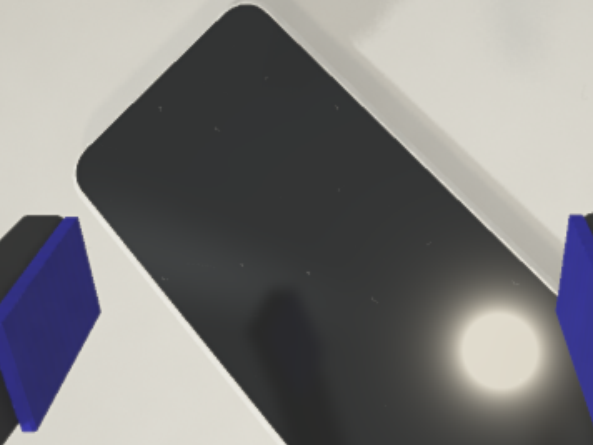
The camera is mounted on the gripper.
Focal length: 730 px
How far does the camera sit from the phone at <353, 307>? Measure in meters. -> approximately 0.166 metres
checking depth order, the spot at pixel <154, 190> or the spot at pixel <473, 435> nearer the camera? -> the spot at pixel <473, 435>
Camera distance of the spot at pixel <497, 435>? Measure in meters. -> approximately 0.151 metres
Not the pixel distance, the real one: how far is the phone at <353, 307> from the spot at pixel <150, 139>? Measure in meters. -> approximately 0.069 metres
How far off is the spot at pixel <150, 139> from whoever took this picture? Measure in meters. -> approximately 0.191 metres
